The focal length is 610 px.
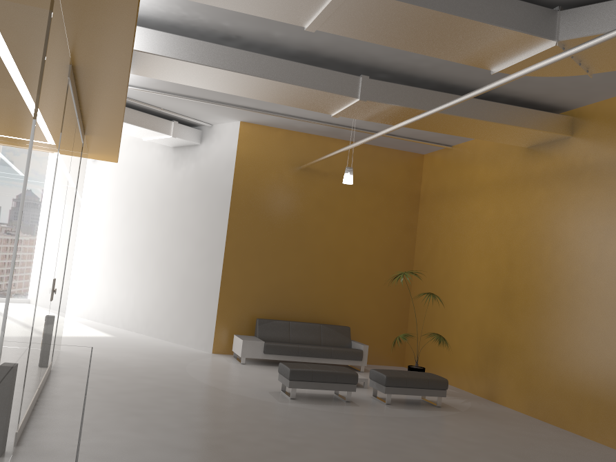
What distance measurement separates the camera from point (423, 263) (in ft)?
41.3

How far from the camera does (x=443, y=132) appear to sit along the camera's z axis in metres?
9.30

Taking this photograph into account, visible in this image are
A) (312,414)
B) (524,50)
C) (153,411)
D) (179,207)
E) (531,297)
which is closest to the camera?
(524,50)

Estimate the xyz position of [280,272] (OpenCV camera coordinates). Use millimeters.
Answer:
(-545, 820, 12038)

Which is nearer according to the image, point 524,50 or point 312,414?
point 524,50

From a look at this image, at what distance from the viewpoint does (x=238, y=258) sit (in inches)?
464

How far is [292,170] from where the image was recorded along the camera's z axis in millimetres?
12178

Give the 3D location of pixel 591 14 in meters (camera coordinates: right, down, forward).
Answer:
(2.56, -1.95, 5.57)

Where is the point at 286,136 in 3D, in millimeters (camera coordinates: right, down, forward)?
(-428, -1879, 12160)

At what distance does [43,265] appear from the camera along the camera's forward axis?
212 inches

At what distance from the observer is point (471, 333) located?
421 inches

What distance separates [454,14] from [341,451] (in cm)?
425

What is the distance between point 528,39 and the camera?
5.78m

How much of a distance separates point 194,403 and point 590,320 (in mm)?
5243

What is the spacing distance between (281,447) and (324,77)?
176 inches

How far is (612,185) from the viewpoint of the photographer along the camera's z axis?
813 centimetres

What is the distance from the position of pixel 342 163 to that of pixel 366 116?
3.79 meters

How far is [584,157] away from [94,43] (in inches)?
269

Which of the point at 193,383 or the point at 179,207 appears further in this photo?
the point at 179,207

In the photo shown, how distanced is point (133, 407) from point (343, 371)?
2.98m

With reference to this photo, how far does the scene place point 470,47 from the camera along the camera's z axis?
20.0ft

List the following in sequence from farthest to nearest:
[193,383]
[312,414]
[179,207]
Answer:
[179,207] > [193,383] > [312,414]
